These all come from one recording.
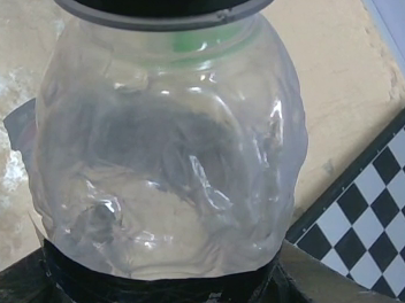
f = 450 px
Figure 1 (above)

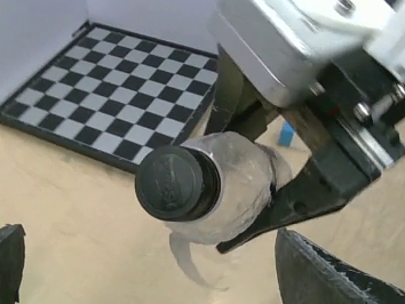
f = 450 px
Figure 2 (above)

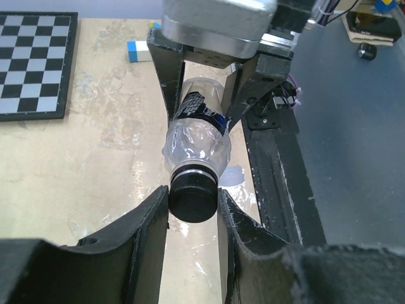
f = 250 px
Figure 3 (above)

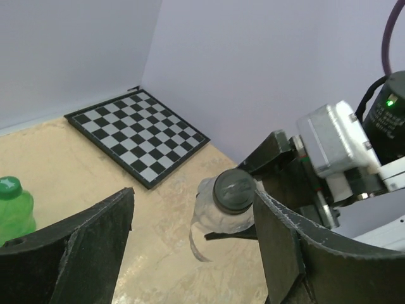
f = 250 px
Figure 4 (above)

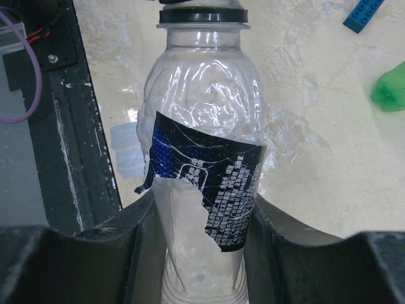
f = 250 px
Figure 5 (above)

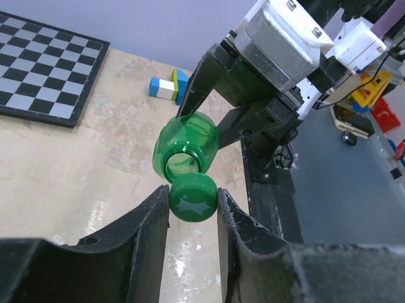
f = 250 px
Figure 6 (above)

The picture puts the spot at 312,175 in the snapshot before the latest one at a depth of 15 inches.
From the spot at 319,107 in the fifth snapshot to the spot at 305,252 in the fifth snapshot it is 16 inches.
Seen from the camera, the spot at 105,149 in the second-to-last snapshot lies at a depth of 15 inches.
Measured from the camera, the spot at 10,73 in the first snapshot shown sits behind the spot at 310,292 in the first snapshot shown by 12 inches.
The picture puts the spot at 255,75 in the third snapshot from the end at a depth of 28 inches.
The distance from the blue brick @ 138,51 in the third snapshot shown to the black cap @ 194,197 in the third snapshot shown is 21 inches.
